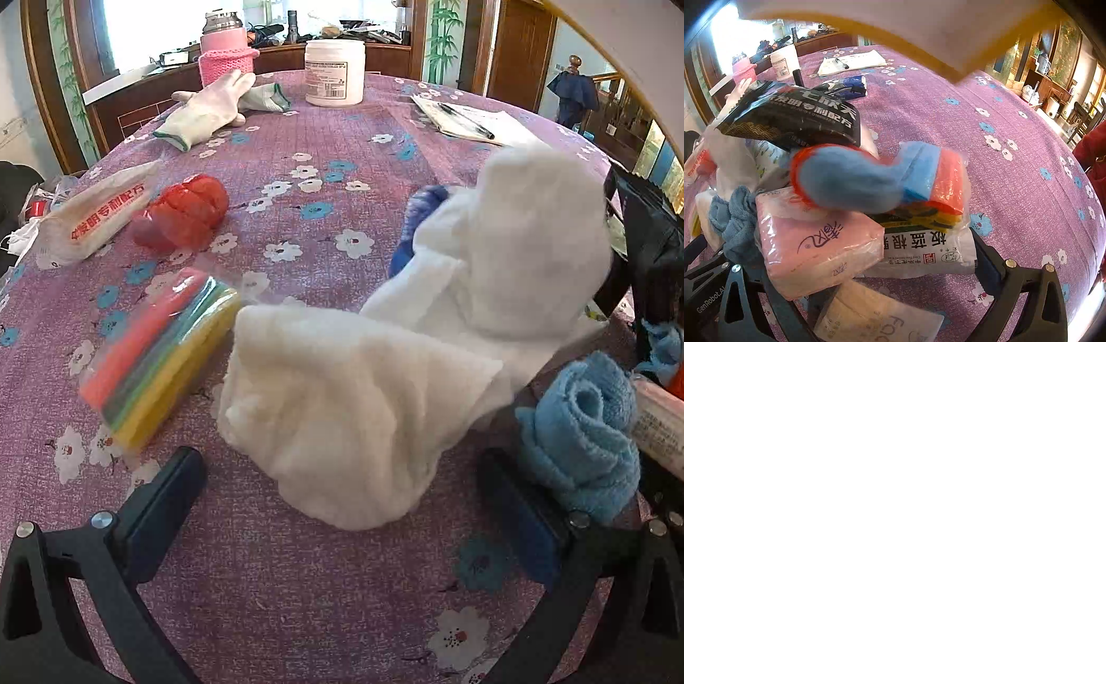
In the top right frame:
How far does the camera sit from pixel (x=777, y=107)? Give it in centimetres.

7.0 cm

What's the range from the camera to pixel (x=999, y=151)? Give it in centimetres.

16.0 cm

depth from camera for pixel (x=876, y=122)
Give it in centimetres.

18.4 cm

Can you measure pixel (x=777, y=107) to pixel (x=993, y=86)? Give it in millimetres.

413 mm

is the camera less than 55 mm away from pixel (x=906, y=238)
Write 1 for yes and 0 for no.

0

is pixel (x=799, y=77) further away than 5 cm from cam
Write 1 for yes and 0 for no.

1

